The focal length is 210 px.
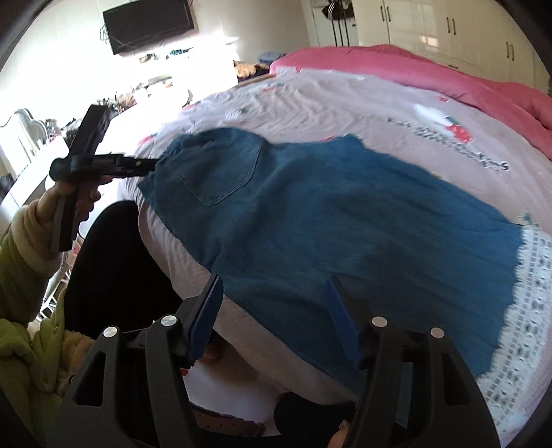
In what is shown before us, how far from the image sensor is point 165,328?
0.066 m

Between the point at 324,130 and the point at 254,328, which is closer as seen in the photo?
the point at 254,328

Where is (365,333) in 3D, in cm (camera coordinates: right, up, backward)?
(3.5, -4.0, -6.8)

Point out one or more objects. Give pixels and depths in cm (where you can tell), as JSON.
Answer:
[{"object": "white lace hem", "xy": [518, 310]}, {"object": "back pocket", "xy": [214, 172], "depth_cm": 24.8}]

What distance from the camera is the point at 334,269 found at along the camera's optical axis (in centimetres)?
13.8

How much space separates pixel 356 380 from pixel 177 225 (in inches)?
8.24

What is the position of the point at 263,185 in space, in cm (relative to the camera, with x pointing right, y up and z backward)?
(-1.1, 4.2, -21.1)

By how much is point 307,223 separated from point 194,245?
4.05 inches

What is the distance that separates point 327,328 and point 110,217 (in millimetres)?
385

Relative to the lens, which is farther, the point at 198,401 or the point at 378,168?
the point at 198,401

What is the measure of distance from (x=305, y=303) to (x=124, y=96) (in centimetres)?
182.7

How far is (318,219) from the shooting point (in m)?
0.168

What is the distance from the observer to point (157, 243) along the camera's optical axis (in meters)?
0.247

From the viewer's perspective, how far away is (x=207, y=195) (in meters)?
0.223

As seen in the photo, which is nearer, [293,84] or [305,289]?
[305,289]

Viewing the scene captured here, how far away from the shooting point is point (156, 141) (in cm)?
45.7

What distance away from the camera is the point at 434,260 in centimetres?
12.0

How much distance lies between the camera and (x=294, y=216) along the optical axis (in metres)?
0.176
